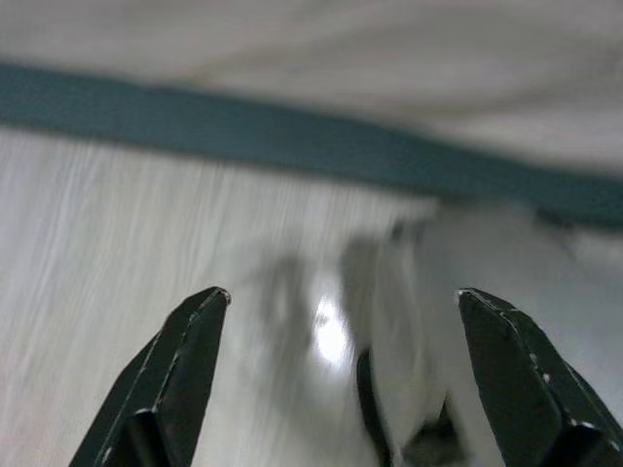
The floor near [117, 292] lies at roughly 18.1 inches from the camera.
The straight-line distance between the floor near [117, 292] and the surface at [36, 326] is 3.9 inches.
The distance from the camera to the surface at [36, 326] is 17.8 inches.
Along the camera's viewing axis, the surface at [31, 221] is 18.5 inches out.
Along the camera's viewing axis, the surface at [326, 257] is 18.9 inches out.
From where the picture was taken, the surface at [286, 247] is about 18.9 inches away.
The distance between the lens and the surface at [38, 405] is 17.3 inches.
Behind the surface at [98, 447], at a greater camera distance, sits the surface at [35, 396], by 14.9 inches.
